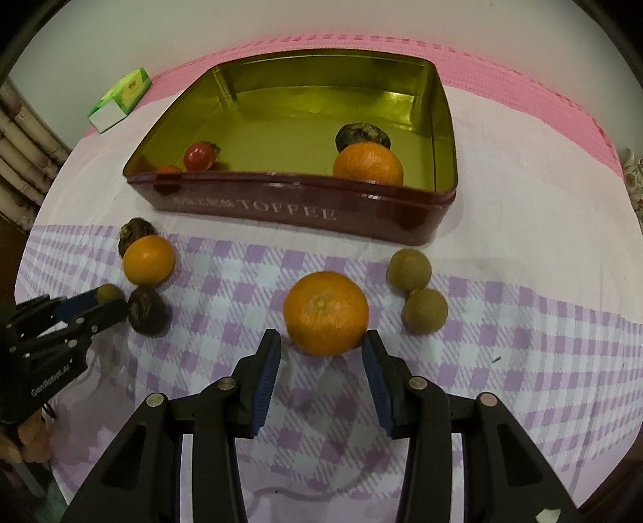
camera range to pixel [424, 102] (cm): 18
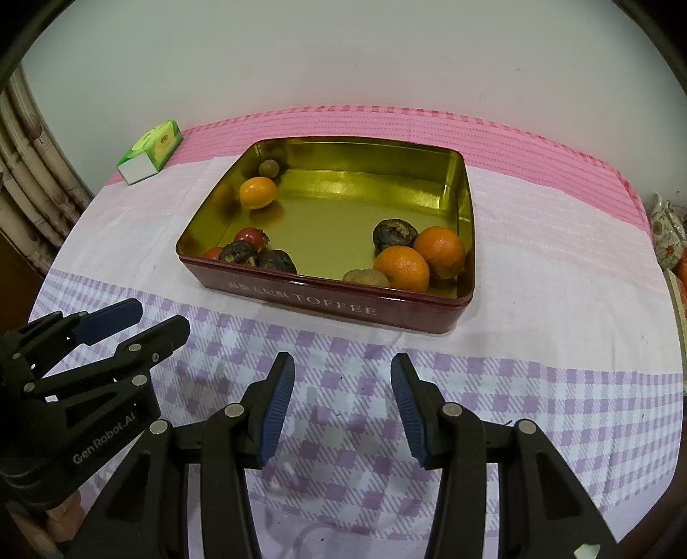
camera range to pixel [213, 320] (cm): 21
